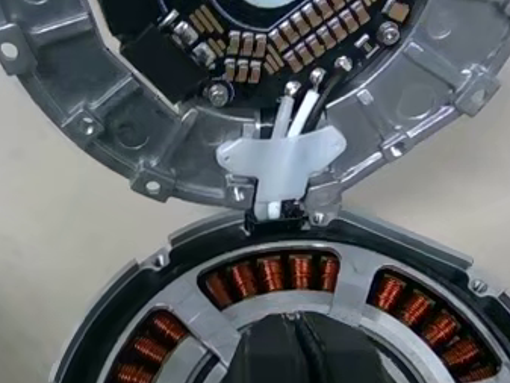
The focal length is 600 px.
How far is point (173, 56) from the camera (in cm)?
10.4
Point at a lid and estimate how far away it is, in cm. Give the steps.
Location: (191, 38)
Edge pixels: (2, 62), (503, 62)
Size in the image = 503 - 2 = 501 px
True size ≈ 8.8 cm
Depth = focal length * true size / size in the image = 600 * 8.8 / 501 = 10.5 cm
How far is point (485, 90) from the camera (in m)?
0.111
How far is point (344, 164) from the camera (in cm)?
11.9
